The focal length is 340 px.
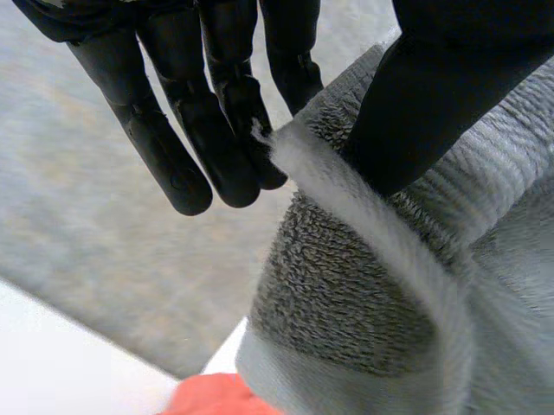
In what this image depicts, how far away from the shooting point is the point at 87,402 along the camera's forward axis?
19.92 inches

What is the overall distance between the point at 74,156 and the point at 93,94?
98 mm

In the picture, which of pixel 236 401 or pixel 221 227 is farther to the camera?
pixel 221 227

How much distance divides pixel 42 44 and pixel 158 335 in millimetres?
489

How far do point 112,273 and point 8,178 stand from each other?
8.02 inches

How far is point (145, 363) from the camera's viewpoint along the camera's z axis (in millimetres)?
596

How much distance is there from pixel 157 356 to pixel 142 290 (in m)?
0.127

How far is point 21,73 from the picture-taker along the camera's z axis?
0.477 metres

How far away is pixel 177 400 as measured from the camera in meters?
0.500

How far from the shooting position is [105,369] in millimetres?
545

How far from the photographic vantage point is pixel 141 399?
559 mm

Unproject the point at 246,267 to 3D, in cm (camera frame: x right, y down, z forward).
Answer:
(-5.9, 10.8, 63.9)

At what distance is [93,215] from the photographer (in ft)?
1.756

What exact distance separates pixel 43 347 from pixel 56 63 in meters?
0.419

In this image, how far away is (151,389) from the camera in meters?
0.578

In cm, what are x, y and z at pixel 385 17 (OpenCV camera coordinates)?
(21.2, -38.0, 66.3)

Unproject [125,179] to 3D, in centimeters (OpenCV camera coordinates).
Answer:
(-24.5, -5.0, 54.2)

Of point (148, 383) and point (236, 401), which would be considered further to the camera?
point (148, 383)

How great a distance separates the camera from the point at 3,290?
1.634ft

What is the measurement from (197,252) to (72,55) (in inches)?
14.08

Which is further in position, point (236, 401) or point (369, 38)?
point (369, 38)
